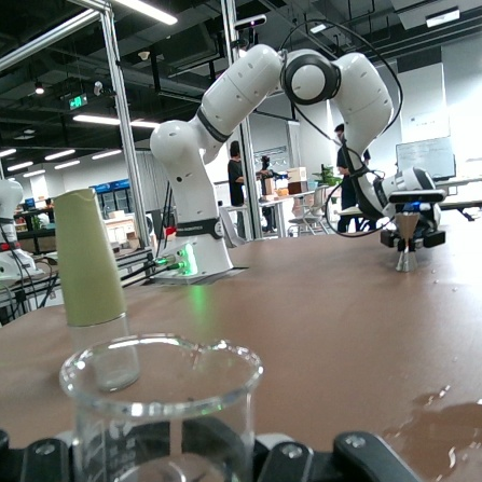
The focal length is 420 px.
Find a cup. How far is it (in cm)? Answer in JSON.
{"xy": [164, 446], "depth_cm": 10.6}
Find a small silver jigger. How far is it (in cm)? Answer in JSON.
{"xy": [405, 220], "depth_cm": 83.3}
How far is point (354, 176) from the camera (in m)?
0.966
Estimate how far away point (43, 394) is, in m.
0.502
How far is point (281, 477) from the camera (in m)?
0.103
